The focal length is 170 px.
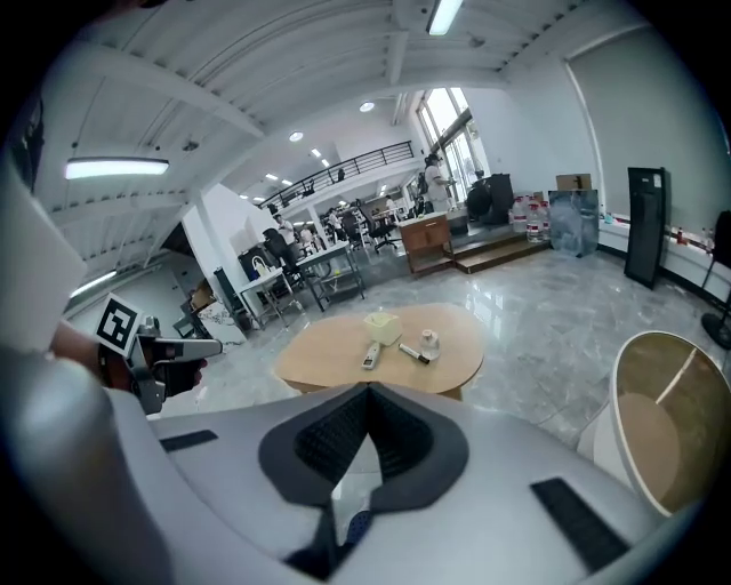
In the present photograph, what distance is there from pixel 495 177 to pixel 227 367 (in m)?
5.064

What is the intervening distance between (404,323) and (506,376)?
26.41 inches

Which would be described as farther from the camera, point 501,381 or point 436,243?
point 436,243

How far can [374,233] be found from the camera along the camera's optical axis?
3.308 m

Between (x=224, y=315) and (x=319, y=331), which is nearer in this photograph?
(x=319, y=331)

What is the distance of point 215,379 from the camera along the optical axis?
176.0 cm

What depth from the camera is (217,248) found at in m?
2.335

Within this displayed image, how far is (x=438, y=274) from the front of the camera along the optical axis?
2220 mm

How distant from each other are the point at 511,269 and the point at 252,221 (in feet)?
15.837

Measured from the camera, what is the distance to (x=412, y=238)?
2059 millimetres

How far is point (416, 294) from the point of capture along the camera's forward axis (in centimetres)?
198.1

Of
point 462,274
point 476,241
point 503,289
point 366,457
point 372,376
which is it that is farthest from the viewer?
point 476,241

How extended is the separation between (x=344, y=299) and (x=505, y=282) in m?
2.077

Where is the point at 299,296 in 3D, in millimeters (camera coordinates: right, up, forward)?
(-1172, 48, 2847)

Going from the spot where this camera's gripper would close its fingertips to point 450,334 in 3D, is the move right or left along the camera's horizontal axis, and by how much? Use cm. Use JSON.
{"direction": "right", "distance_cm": 32.0}

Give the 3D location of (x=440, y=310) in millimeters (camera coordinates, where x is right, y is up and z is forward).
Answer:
(337, -51, 783)

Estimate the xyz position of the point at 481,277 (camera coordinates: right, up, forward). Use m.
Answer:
(1.285, 0.255, 1.774)

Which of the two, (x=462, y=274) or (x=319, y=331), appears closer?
(x=319, y=331)

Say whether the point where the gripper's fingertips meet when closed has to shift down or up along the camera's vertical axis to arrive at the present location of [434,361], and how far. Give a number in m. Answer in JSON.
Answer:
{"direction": "down", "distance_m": 0.155}

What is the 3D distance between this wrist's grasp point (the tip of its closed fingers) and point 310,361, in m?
0.758

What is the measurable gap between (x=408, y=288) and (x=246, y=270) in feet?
9.225

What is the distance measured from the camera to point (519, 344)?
88.8 centimetres

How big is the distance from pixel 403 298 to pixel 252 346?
2264mm

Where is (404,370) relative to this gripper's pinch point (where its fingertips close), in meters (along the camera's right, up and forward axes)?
(0.129, -0.188, 0.450)

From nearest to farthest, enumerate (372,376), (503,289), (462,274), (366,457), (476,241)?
1. (372,376)
2. (366,457)
3. (503,289)
4. (462,274)
5. (476,241)

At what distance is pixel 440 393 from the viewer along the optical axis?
0.443 m

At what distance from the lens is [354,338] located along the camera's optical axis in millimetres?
821
